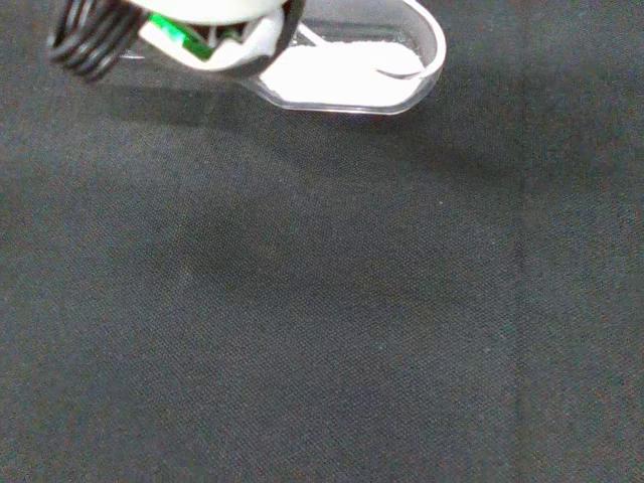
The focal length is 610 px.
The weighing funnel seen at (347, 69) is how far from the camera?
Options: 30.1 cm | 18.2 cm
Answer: 18.2 cm
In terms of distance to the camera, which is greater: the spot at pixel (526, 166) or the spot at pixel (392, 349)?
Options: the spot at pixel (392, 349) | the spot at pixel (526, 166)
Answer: the spot at pixel (526, 166)
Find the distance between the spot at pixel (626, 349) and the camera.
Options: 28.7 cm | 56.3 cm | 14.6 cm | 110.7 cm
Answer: 14.6 cm
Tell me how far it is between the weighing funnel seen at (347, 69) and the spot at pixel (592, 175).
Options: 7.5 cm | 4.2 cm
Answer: 7.5 cm
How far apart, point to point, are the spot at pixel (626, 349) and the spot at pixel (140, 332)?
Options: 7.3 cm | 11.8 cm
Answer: 11.8 cm
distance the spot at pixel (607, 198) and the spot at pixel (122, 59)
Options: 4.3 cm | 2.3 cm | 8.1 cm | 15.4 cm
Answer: 15.4 cm
